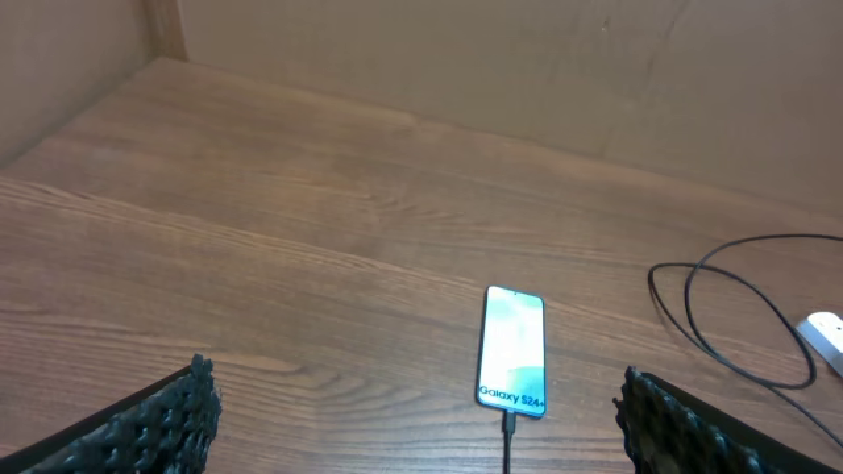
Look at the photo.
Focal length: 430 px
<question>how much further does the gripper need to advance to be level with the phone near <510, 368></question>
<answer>Approx. 0.293 m.</answer>
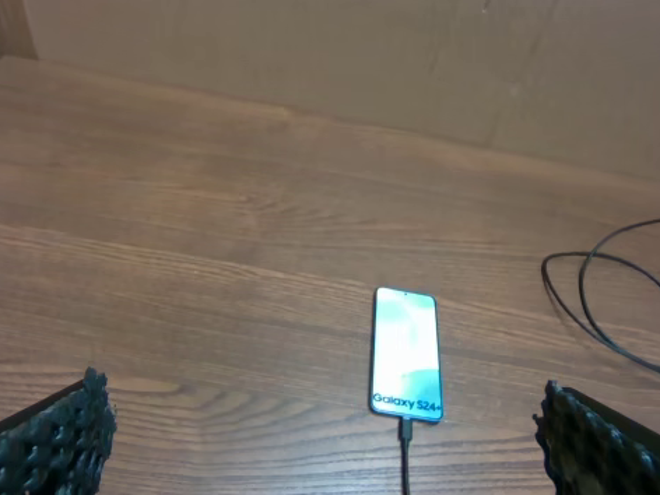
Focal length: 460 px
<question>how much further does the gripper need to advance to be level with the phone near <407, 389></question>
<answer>Approx. 0.284 m.</answer>
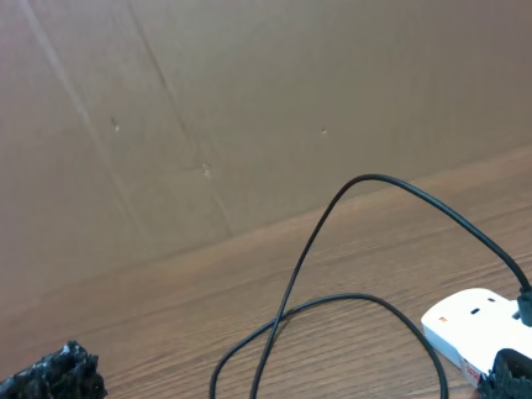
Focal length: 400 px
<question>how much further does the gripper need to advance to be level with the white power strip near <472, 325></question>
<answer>Approx. 0.159 m.</answer>
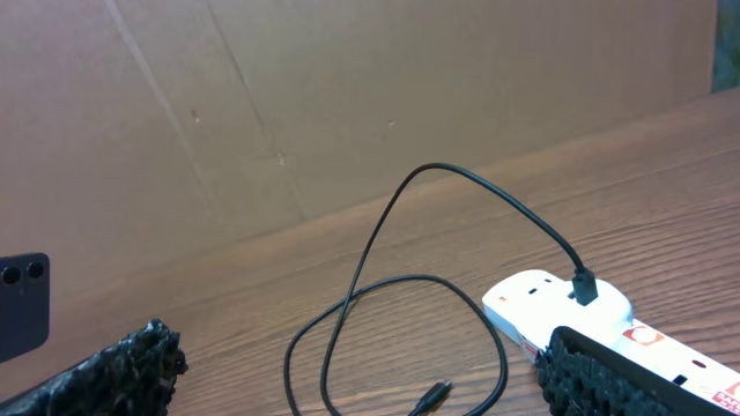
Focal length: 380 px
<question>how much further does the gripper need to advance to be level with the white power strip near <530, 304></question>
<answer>Approx. 0.160 m.</answer>
